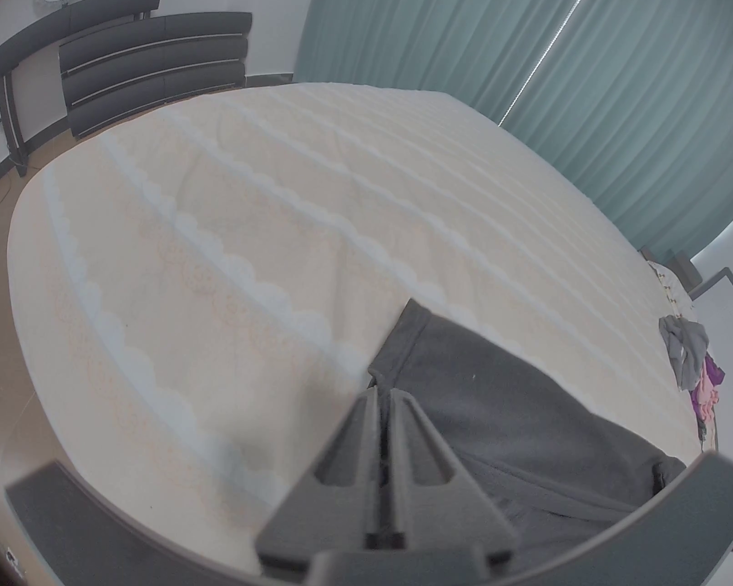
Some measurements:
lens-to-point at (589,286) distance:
28.1 cm
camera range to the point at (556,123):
88.0 cm
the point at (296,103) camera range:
28.7 cm
